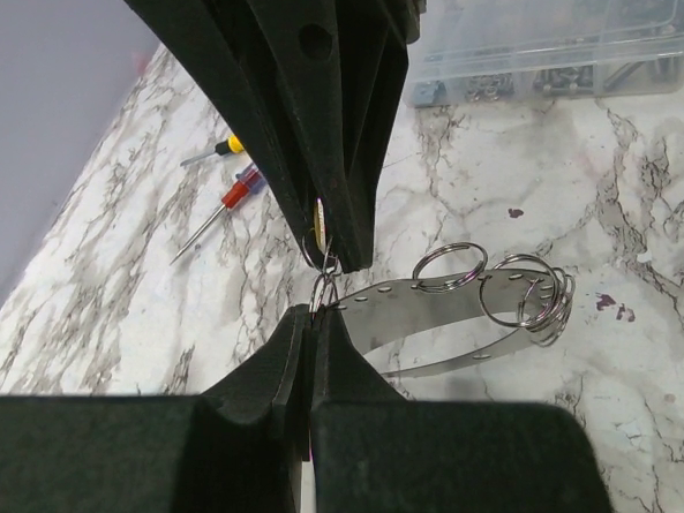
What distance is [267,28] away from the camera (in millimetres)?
105

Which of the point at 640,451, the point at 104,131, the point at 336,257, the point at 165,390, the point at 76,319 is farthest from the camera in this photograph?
the point at 104,131

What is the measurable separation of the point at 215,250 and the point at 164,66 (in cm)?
44.1

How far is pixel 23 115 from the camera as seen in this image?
56.9cm

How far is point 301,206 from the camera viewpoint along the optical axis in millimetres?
144

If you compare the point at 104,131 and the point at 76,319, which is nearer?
the point at 76,319

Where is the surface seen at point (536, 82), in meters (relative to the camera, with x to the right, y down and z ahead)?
(0.141, -0.126, 0.328)

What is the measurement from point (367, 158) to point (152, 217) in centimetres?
38.3

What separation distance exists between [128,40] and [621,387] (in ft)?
2.632

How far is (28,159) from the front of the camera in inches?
22.48

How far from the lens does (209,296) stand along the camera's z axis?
1.233ft

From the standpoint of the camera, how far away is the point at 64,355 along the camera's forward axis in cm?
42.0

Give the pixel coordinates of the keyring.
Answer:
(421,285)

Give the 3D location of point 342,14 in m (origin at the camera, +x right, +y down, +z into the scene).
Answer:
(0.000, -0.070, 0.130)

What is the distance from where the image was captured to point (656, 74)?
290 millimetres

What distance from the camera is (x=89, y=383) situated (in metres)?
0.384

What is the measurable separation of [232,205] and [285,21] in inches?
12.64

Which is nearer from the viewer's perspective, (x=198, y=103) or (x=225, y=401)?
(x=225, y=401)
